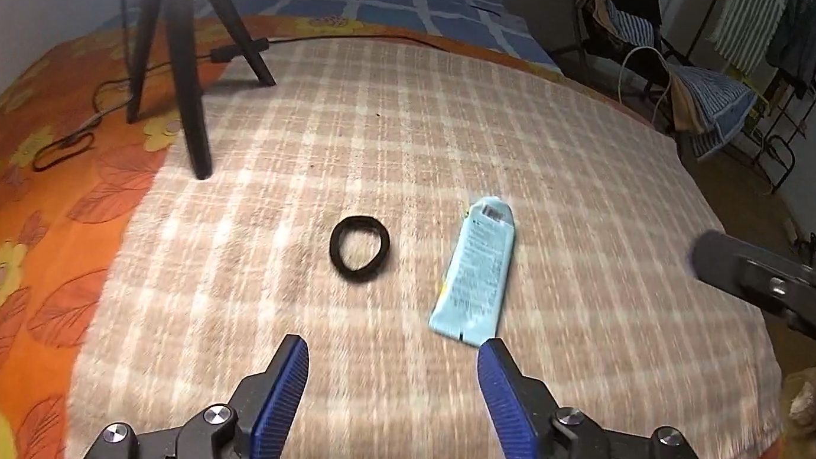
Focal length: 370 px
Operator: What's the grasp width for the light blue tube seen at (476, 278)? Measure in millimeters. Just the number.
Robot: 38
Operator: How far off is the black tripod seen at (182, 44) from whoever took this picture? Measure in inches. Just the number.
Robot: 7
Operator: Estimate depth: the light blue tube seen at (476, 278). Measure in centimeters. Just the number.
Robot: 21
